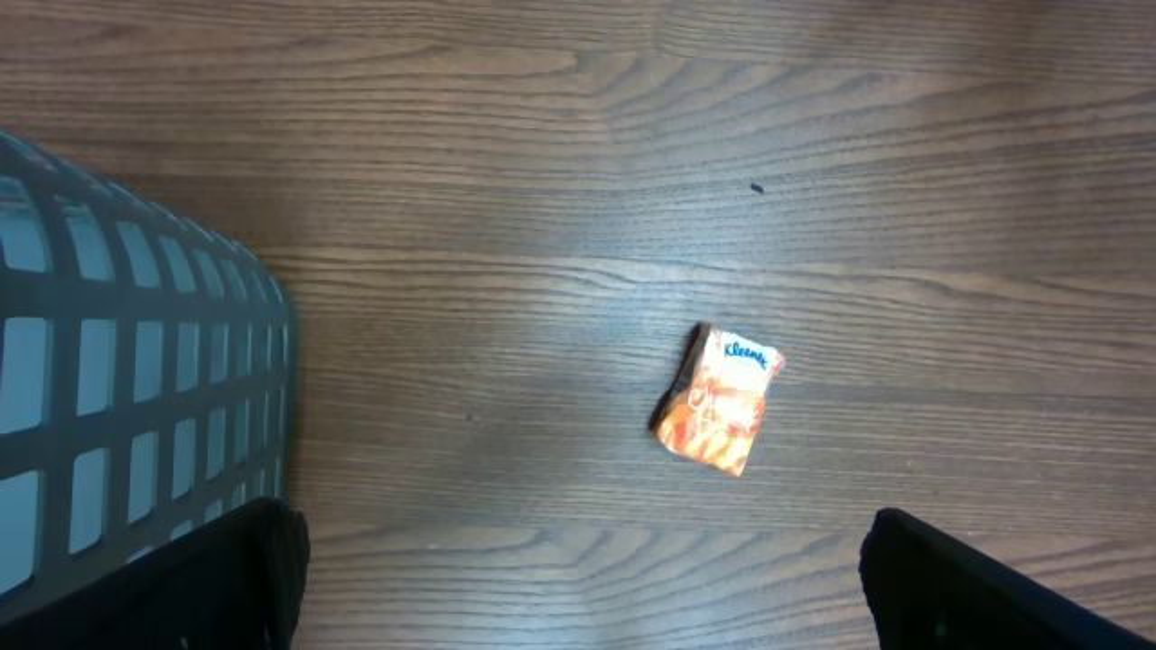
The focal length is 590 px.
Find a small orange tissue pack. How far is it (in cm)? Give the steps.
Position in the image: (712, 412)
Edges: (695, 458), (741, 339)
Size in the image = sqrt((741 - 695)^2 + (458 - 339)^2) = 128 px
Actual size ≈ 7.1 cm
Depth = focal length * actual size / size in the image = 590 * 7.1 / 128 = 32.7 cm
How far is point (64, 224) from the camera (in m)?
0.148
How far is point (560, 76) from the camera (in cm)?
34.8
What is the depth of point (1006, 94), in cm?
36.0
